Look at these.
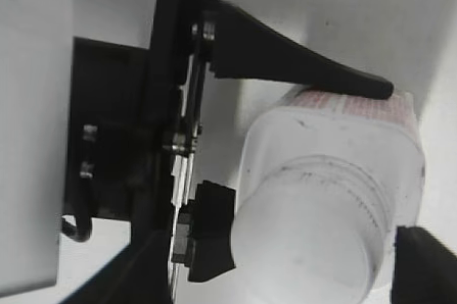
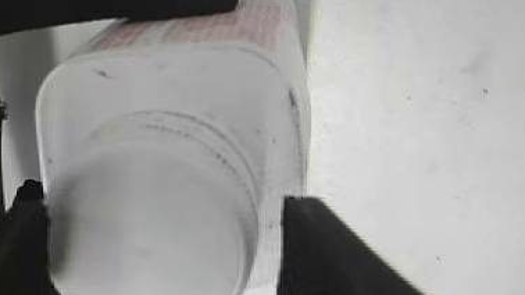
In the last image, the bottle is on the left.
